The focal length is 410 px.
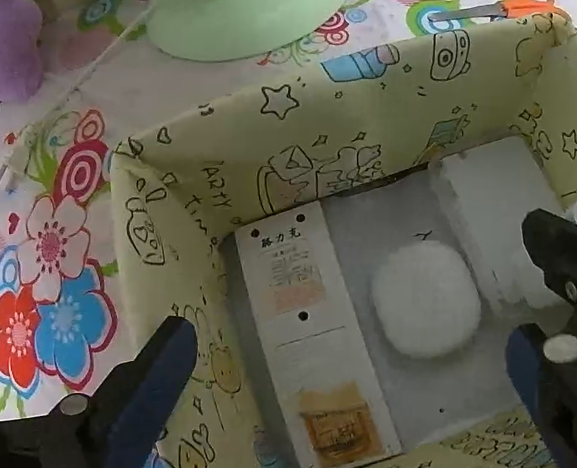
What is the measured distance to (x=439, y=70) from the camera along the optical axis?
0.448ft

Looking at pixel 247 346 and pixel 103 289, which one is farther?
pixel 103 289

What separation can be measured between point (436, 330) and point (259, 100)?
0.12m

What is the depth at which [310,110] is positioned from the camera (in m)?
0.14

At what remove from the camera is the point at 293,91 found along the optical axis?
13.4cm

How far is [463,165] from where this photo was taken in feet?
0.58

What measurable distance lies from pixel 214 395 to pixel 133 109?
0.22 meters

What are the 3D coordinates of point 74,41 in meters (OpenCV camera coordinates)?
(-0.214, -0.178, 0.318)

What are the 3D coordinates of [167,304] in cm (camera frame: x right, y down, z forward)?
(-4.1, 2.3, 13.0)

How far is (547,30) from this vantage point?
0.415 feet

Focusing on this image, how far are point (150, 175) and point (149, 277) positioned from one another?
4.0 centimetres

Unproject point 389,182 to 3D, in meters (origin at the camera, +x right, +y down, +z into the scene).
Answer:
(0.054, -0.028, 0.211)

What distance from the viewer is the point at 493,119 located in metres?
0.17

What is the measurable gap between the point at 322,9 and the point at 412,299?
22.1cm

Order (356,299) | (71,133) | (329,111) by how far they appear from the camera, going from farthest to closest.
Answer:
(71,133) → (356,299) → (329,111)

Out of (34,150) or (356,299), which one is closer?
(356,299)

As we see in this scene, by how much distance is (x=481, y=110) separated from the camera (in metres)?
0.17

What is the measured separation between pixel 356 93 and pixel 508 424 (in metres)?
0.15

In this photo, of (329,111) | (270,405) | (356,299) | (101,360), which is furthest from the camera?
(101,360)

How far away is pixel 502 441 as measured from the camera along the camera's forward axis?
0.12 meters

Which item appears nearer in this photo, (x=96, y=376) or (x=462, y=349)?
(x=462, y=349)

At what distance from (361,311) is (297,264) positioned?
40mm

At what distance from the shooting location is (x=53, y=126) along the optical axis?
28.3cm
